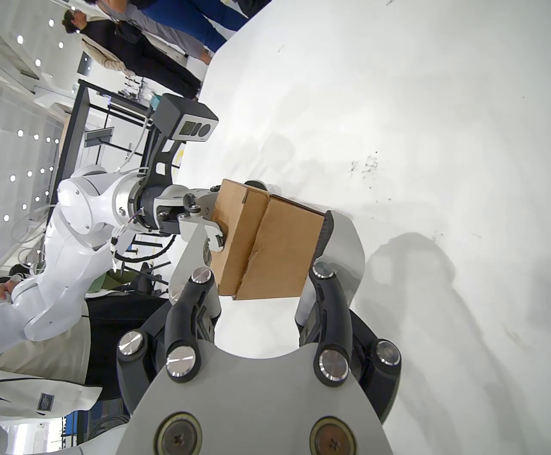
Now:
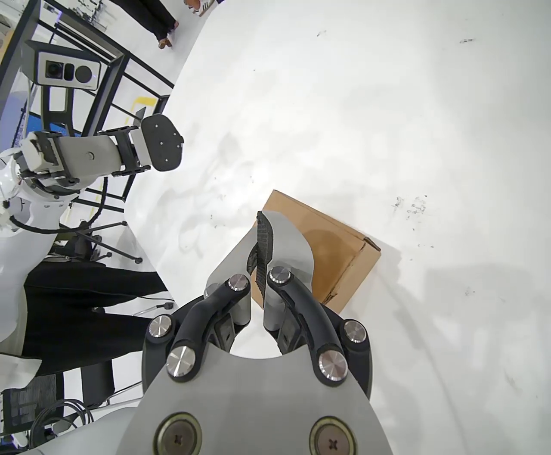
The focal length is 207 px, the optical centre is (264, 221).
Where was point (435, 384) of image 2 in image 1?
[418, 353]
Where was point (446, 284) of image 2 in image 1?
[409, 234]
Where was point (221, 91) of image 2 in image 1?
[219, 123]
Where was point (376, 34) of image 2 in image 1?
[320, 30]
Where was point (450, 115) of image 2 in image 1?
[386, 70]
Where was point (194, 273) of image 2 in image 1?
hidden
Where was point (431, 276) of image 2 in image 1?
[393, 229]
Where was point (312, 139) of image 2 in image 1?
[282, 136]
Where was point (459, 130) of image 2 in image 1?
[396, 80]
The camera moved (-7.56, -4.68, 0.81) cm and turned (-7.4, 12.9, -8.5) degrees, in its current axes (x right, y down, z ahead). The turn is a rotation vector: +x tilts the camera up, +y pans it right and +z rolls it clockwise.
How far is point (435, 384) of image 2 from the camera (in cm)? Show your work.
In image 1: (418, 353)
Lens distortion: too large to triangulate
Depth ≈ 14.0 cm
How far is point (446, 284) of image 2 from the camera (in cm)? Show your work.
In image 1: (409, 234)
Lens distortion: too large to triangulate
Depth ≈ 15.0 cm
